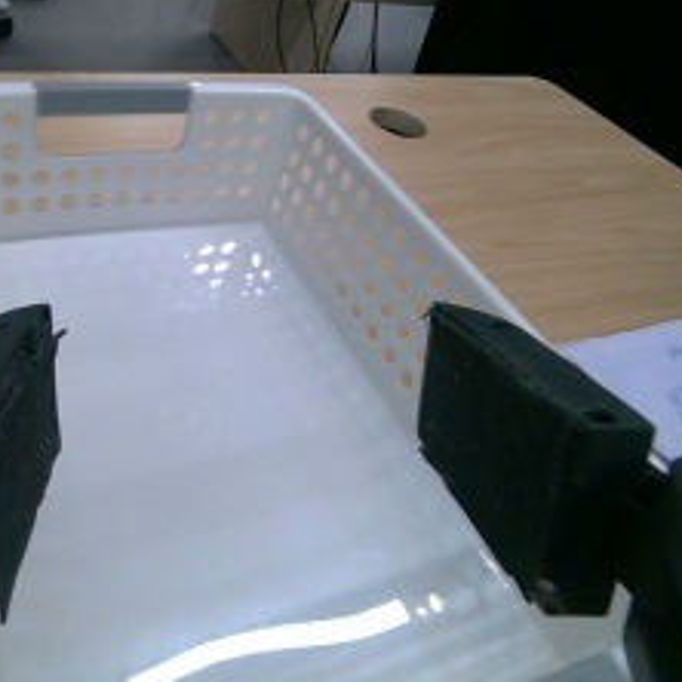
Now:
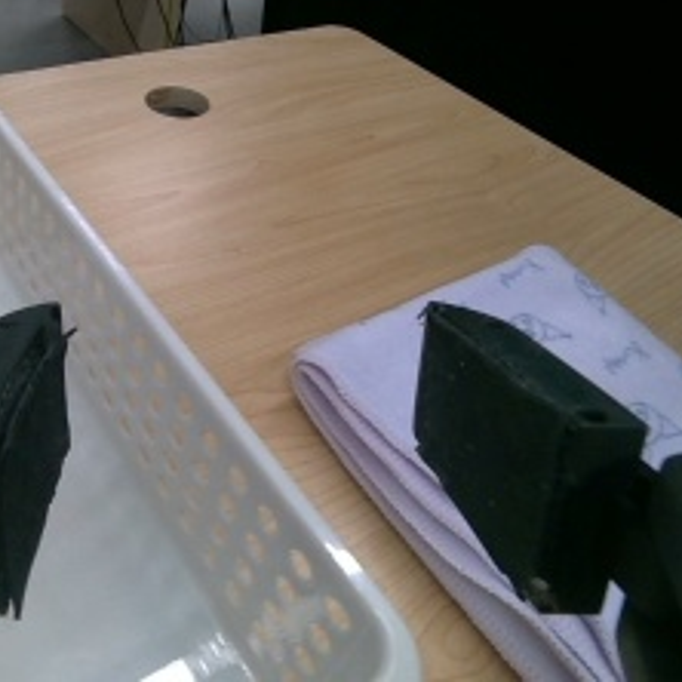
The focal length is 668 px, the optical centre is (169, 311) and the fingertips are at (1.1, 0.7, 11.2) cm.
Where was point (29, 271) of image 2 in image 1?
[300, 242]
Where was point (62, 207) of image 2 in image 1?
[383, 184]
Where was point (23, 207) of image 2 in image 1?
[326, 182]
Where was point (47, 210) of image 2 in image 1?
[360, 187]
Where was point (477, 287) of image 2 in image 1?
out of view
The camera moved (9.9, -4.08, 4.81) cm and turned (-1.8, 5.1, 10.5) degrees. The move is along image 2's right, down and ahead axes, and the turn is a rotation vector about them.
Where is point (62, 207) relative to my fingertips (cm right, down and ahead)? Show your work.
In image 1: (383, 184)
Lens distortion: small
Without the rotation = (383, 184) rotated by (1.8, -5.1, -10.5) degrees = (293, 134)
Shift in x = 293 - 62 = 231 px
Pixels from centre = 293 - 169 = 124 px
Depth = (focal length * move right - pixels from centre * move ahead) / shift = (668 * 9.9 - 124 * 4.81) / 231 = (6613.2 - 596.44) / 231 = 6016.76 / 231 = 26.0 cm
Right of the camera = (x - centre x) * depth / focal length = (62 - 169) * 26.0 / 668 = -4.2 cm
Down from the camera = (y - centre y) * depth / focal length = (207 - 311) * 26.0 / 668 = -4.0 cm
From the fingertips = (right, down, depth) - fingertips = (-4.2, -4.0, 26.0) - (1.1, 0.7, 11.2) = (-5.3, -4.7, 14.8) cm
Between the fingers? no
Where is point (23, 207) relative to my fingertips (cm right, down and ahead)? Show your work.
In image 1: (326, 182)
Lens distortion: small
Without the rotation = (326, 182) rotated by (1.8, -5.1, -10.5) degrees = (238, 141)
Shift in x = 238 - 23 = 215 px
Pixels from centre = 238 - 169 = 69 px
Depth = (focal length * move right - pixels from centre * move ahead) / shift = (668 * 9.9 - 69 * 4.81) / 215 = (6613.2 - 331.89) / 215 = 6281.31 / 215 = 29.2 cm
Right of the camera = (x - centre x) * depth / focal length = (23 - 169) * 29.2 / 668 = -6.4 cm
Down from the camera = (y - centre y) * depth / focal length = (207 - 311) * 29.2 / 668 = -4.5 cm
From the fingertips = (right, down, depth) - fingertips = (-6.4, -4.5, 29.2) - (1.1, 0.7, 11.2) = (-7.5, -5.2, 18.0) cm
Between the fingers? no
